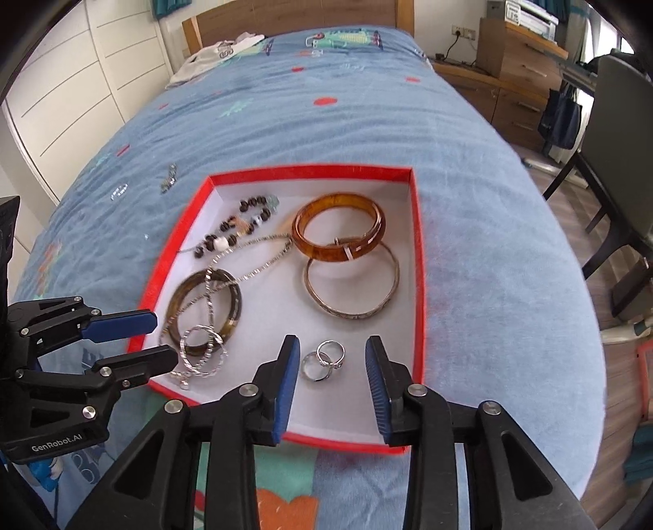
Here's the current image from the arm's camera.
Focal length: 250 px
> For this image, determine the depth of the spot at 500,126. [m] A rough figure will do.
1.11 m
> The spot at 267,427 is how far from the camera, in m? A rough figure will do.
0.06 m
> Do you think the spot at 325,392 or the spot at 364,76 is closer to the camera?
the spot at 325,392
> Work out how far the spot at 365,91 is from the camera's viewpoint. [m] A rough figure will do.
0.41 m
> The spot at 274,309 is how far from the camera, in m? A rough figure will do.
0.18 m
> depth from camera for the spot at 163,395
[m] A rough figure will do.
0.15 m
